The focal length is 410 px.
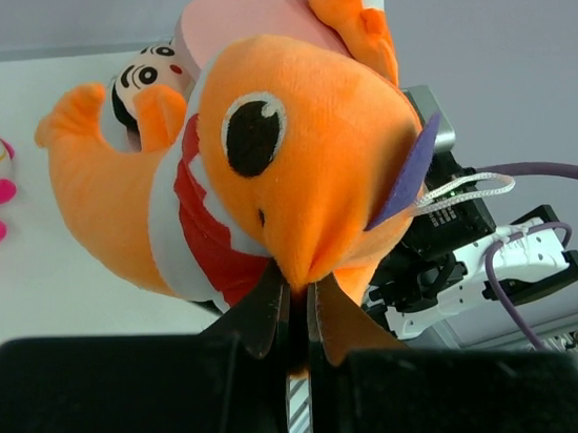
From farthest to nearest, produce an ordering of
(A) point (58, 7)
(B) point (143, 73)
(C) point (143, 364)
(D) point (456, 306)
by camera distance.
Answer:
(A) point (58, 7) > (D) point (456, 306) > (B) point (143, 73) > (C) point (143, 364)

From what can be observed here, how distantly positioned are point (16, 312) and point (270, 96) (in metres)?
0.544

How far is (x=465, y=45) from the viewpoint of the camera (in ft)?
2.397

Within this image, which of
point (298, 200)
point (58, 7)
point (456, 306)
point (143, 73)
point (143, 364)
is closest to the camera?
point (143, 364)

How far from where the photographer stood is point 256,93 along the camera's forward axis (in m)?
0.121

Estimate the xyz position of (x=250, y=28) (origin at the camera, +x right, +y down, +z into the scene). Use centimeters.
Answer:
(-4.4, -21.7, 47.0)

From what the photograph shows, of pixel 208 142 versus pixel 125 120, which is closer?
pixel 208 142

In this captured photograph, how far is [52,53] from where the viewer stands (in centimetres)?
73.0

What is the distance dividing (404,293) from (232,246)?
27.0 centimetres

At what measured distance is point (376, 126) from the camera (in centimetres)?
11.9

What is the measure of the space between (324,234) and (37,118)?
0.699m

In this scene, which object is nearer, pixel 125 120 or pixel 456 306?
pixel 125 120

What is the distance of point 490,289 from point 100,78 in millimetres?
748

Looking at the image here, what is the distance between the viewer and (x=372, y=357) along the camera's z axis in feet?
0.108

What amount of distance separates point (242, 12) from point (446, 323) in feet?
2.907

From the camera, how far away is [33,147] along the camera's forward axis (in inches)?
24.74

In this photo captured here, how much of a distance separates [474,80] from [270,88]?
29.41 inches

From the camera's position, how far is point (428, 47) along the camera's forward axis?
30.31 inches

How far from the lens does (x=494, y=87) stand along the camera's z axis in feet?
2.396

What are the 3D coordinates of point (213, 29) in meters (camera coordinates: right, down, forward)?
(-0.078, -0.195, 0.426)

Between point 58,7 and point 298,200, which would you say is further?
point 58,7

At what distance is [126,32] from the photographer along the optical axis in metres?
0.825

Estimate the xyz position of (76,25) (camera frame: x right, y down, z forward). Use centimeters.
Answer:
(-38.1, -34.2, 72.9)
